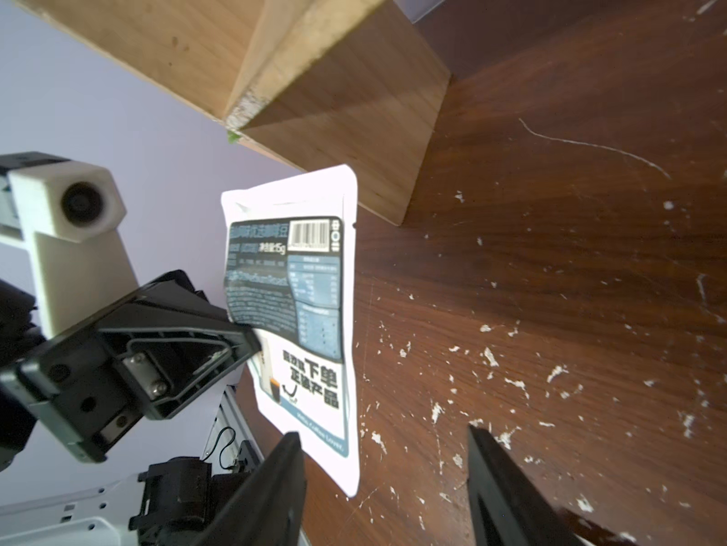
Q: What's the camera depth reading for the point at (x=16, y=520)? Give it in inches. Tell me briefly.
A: It's roughly 13.3 inches from the lens.
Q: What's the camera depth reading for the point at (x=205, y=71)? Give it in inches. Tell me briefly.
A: It's roughly 10.4 inches from the lens.
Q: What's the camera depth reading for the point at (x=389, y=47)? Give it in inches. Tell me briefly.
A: It's roughly 14.2 inches from the lens.
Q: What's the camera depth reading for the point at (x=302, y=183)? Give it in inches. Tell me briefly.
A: It's roughly 5.3 inches from the lens.
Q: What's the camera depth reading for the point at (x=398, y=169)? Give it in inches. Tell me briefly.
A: It's roughly 15.6 inches from the lens.
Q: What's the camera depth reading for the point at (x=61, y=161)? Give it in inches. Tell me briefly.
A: It's roughly 6.4 inches from the lens.
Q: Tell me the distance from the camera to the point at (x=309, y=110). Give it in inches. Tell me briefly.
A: Estimated at 12.5 inches.
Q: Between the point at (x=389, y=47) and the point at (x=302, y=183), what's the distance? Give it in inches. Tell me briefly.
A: The distance is about 12.4 inches.
